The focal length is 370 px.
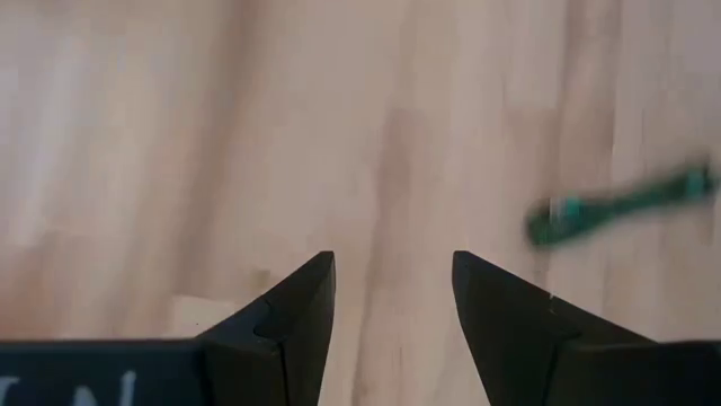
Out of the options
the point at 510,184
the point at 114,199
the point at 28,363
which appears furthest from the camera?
the point at 510,184

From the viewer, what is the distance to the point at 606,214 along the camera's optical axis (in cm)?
30.2

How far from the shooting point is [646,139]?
1.044 feet

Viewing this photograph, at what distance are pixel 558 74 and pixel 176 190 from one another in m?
0.330

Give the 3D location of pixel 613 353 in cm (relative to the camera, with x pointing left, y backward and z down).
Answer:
(-3.3, -4.8, 2.0)

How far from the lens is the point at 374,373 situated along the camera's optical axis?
0.268 m

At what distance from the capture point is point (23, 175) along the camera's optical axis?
0.261 metres

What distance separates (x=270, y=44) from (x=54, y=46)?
0.531ft

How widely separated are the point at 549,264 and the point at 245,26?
1.024ft

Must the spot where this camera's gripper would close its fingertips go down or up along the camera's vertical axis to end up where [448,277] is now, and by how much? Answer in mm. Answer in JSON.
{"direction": "down", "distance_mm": 36}

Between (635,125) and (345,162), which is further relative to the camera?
(635,125)

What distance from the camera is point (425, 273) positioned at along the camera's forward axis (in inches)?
11.09

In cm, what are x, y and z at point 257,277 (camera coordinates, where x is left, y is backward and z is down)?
(7.8, -26.8, 5.3)

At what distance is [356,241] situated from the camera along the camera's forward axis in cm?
27.9

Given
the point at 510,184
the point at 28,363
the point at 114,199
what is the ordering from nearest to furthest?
the point at 28,363
the point at 114,199
the point at 510,184

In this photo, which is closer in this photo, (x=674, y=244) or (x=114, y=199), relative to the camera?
(x=114, y=199)

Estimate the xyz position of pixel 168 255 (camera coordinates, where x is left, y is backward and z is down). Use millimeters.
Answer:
(142, -264, 36)

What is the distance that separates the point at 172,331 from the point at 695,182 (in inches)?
17.31

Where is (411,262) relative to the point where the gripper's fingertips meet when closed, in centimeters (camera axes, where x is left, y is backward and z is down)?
(-2.7, -17.2, 2.4)

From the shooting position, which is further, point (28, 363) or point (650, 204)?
point (650, 204)

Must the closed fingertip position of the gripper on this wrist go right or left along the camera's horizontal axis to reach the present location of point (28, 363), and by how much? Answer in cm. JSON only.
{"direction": "left", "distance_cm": 4.2}

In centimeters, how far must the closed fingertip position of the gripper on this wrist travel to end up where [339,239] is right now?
17.1

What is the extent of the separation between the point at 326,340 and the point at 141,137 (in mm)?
257

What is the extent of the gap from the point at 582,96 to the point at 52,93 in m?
0.428

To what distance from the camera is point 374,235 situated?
0.924 ft

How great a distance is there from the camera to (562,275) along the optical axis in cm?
29.3

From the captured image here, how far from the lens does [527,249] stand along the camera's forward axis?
0.293 m
